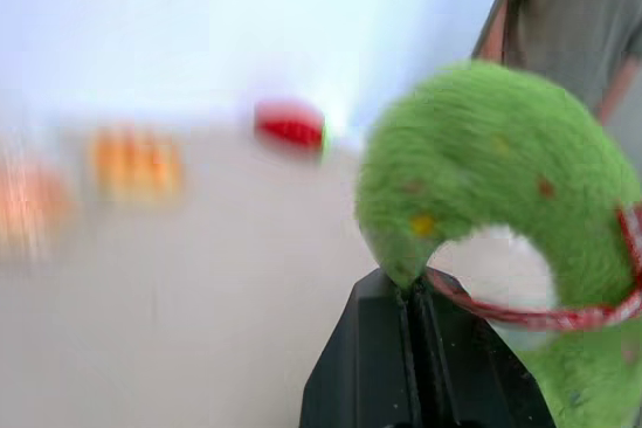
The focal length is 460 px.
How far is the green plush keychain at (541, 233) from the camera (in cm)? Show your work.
True span ≈ 3.6 cm
Edges: (466, 308), (622, 155)
Apparent span = √((622 - 466)² + (308 - 155)²) = 219 px
Distance = focal length × true span / apparent span = 460 × 3.6 / 219 = 7.6 cm
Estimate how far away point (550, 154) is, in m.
0.070
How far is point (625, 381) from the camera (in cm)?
8.9
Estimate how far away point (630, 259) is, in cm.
7.3
